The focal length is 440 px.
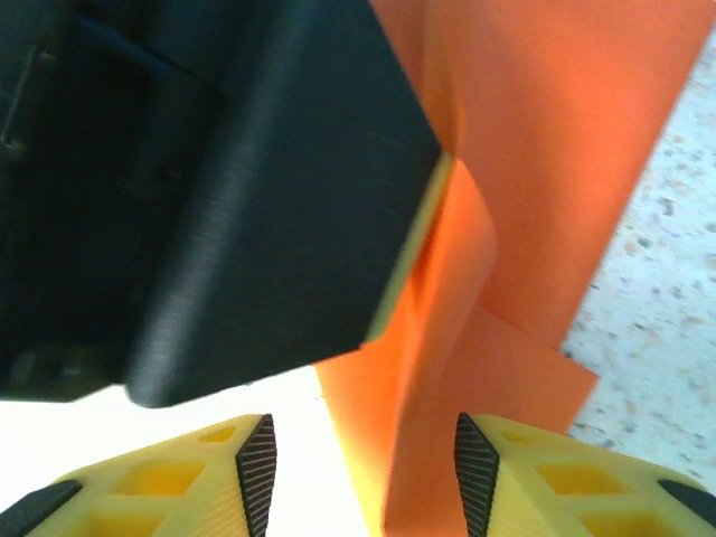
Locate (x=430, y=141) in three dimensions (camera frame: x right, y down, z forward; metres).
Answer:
(0.011, -0.021, 0.071)

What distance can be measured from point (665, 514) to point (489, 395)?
0.07m

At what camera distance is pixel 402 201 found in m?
0.07

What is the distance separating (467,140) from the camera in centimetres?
12.7

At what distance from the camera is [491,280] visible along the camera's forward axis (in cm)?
12.2

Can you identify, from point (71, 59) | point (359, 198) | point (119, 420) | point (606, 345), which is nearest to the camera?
point (71, 59)

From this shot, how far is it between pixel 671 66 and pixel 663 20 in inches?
0.51

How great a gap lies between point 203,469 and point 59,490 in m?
0.02

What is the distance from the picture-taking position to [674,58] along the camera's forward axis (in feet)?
0.37

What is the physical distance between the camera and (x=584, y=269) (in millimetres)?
117

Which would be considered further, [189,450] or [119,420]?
[119,420]

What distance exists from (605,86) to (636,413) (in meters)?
0.09

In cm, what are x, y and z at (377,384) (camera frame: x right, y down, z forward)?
(0.5, 3.2, 12.8)

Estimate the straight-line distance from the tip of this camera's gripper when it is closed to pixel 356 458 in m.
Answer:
0.04

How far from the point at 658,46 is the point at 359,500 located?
0.493ft

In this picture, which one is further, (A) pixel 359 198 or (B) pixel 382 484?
(B) pixel 382 484

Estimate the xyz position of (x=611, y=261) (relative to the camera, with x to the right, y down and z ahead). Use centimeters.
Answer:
(6.7, -0.3, 11.5)

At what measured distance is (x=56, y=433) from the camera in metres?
0.16

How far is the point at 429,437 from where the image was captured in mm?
122

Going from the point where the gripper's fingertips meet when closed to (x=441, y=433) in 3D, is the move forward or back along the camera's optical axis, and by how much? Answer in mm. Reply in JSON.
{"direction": "forward", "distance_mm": 29}

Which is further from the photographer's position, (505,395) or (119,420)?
(119,420)

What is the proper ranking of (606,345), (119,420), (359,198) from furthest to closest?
(119,420) > (606,345) > (359,198)

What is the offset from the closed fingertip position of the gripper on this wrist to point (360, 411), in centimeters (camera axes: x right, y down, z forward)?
(-0.1, 0.6, 3.6)

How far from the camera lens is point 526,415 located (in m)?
0.12

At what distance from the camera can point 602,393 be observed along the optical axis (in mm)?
114

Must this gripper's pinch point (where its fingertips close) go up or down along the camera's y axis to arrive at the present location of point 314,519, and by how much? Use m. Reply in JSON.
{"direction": "down", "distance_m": 0.041}

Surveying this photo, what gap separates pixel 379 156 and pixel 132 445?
14.5cm
